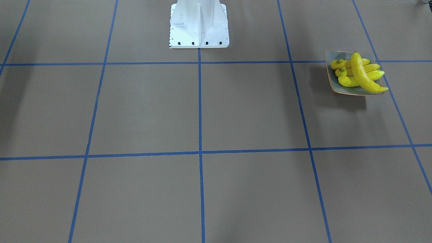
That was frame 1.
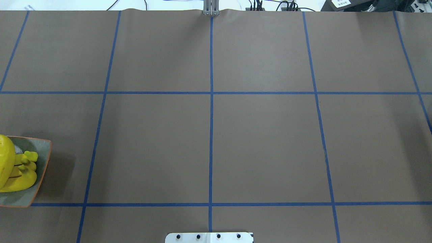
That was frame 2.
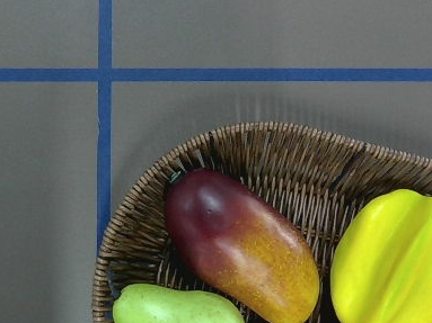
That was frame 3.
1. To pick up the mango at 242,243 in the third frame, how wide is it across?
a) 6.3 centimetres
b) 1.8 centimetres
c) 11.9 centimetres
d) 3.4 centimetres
a
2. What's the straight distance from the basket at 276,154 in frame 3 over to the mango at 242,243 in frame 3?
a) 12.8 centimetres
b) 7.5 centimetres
b
